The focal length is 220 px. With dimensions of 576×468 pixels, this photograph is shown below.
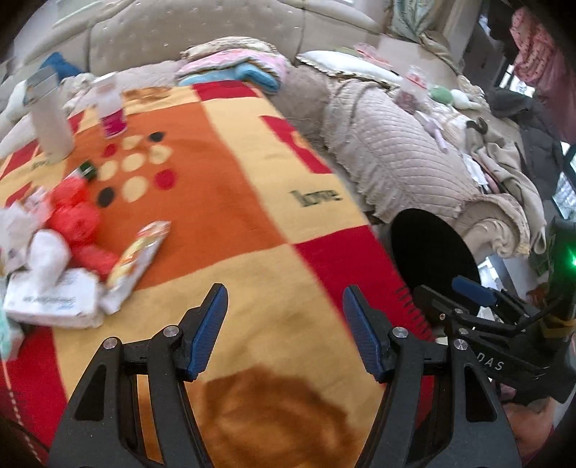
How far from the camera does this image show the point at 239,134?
0.931 ft

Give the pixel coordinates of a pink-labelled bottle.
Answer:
(111, 107)

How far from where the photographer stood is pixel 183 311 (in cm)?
14.8

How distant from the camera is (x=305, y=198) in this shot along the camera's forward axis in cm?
23.7

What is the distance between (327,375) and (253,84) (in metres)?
0.996

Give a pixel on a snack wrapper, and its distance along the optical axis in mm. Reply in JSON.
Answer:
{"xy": [138, 257], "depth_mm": 150}

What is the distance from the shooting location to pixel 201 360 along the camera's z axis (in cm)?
7.1

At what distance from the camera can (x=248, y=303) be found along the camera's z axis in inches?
6.27

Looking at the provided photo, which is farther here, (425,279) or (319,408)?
(425,279)

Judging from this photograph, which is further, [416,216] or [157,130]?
[416,216]

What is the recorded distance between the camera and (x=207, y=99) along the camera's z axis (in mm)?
348

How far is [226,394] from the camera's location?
0.119m

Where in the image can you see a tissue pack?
[54,302]

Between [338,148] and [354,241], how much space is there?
3.112 feet

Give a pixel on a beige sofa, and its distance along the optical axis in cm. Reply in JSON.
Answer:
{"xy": [396, 151], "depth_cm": 73.7}

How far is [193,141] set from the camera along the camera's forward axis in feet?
0.845

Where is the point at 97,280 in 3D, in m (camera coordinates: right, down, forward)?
(-0.154, 0.037, 0.131)

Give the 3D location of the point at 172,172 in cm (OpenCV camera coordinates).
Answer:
(-12.9, -7.1, 22.3)

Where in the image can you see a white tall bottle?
[50, 119]

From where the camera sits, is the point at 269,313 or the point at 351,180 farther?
the point at 351,180

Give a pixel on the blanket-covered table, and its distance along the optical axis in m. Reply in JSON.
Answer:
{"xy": [251, 201], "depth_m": 0.218}

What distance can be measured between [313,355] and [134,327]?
0.138 m

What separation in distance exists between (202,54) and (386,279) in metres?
1.112
